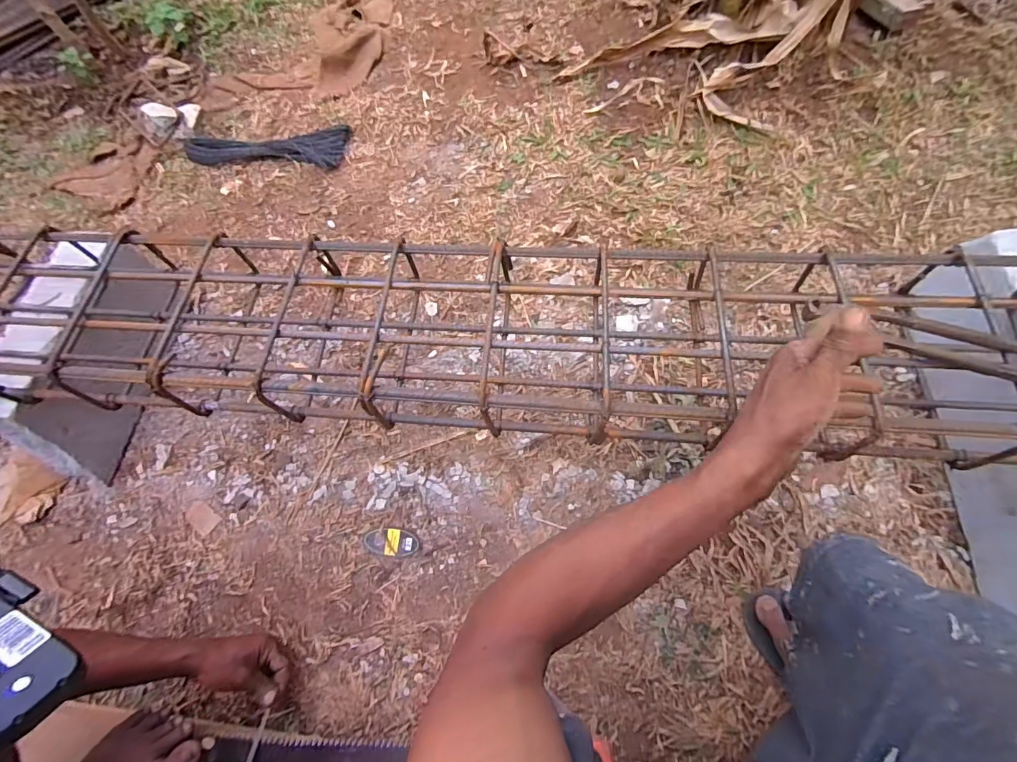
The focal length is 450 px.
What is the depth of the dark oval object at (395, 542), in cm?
72.4
